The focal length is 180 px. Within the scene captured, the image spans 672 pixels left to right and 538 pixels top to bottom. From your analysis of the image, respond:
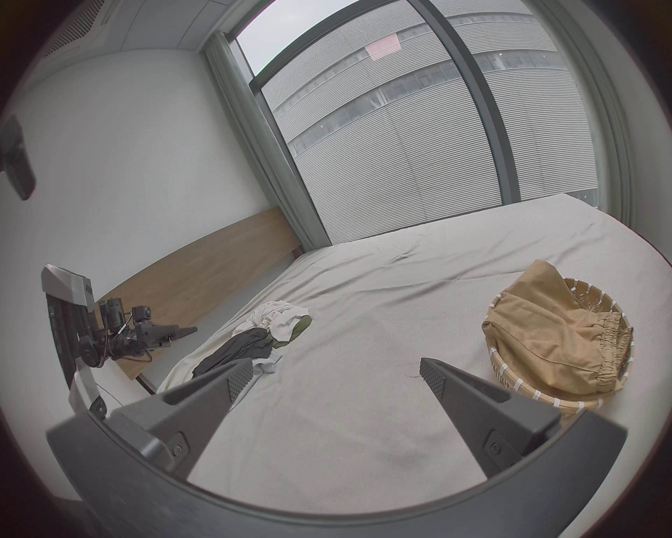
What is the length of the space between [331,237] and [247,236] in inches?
26.97

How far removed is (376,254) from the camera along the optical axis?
89.7 centimetres

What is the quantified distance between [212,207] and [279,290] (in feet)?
2.503

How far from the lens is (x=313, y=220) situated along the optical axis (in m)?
1.422

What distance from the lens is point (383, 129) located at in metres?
0.986

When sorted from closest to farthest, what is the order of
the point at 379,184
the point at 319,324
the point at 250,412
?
the point at 250,412 → the point at 319,324 → the point at 379,184

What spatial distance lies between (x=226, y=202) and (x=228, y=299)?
27.59 inches

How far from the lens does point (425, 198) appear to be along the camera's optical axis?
3.573 ft

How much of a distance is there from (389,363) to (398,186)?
1141 millimetres

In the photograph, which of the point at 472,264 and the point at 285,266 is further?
the point at 285,266

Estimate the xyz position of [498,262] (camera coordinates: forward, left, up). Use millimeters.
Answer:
(431, -494, 22)

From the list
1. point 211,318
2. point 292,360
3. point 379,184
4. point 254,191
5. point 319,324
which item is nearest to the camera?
point 292,360

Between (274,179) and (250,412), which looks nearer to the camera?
(250,412)

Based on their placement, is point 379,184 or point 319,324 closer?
point 319,324

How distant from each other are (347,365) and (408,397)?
0.161 metres

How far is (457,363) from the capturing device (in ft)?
0.886

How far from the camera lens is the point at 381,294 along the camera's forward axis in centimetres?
57.5

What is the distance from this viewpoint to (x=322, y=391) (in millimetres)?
350

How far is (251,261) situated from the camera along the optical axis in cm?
117.8

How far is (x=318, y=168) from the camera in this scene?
1.311 meters

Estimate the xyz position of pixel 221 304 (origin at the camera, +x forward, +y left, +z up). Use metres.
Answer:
(0.957, 0.674, -0.203)

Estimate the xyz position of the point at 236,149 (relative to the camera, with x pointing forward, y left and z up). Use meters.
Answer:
(1.242, 0.839, 1.017)

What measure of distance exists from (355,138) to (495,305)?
129.1 centimetres
